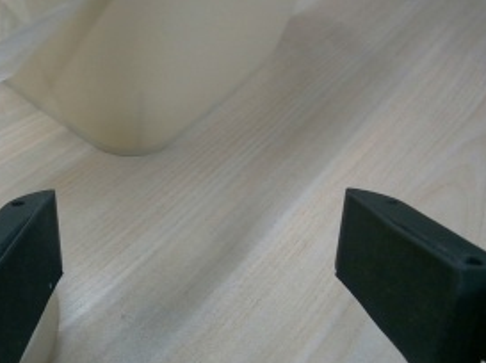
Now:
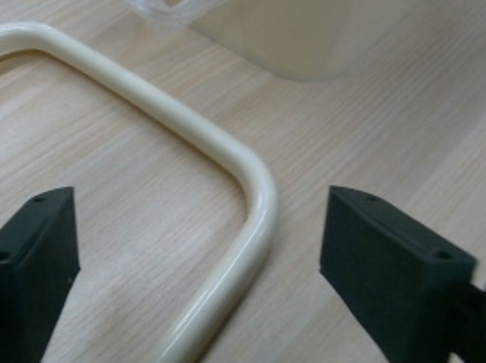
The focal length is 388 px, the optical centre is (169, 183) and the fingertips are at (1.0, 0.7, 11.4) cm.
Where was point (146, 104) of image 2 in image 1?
out of view
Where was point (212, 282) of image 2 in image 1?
out of view
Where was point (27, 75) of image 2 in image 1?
out of view
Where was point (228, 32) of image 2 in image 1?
[46, 100]
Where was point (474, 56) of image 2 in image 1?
[301, 128]
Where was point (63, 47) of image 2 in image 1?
out of view
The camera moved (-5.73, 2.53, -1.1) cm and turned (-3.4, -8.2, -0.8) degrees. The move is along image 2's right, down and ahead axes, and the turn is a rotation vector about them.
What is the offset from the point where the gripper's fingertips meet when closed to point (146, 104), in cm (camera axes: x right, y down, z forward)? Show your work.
In image 1: out of view, so can't triangulate
Depth ≈ 16.4 cm
Right of the camera = (x − centre x) × depth / focal length = (146 − 169) × 16.4 / 388 = -1.0 cm
Down from the camera = (y − centre y) × depth / focal length = (104 − 183) × 16.4 / 388 = -3.3 cm
Offset = (right, down, depth) − fingertips = (-1.0, -3.3, 16.4) − (1.0, 0.7, 11.4) = (-2.0, -4.0, 5.0) cm
Between the fingers? no
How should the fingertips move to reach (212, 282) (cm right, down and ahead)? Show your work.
In image 1: out of view, so can't triangulate
Depth ≈ 12.4 cm
Right of the camera = (x − centre x) × depth / focal length = (212 − 169) × 12.4 / 388 = 1.4 cm
Down from the camera = (y − centre y) × depth / focal length = (282 − 183) × 12.4 / 388 = 3.2 cm
Offset = (right, down, depth) − fingertips = (1.4, 3.2, 12.4) − (1.0, 0.7, 11.4) = (0.4, 2.5, 1.0) cm
Between the fingers? no
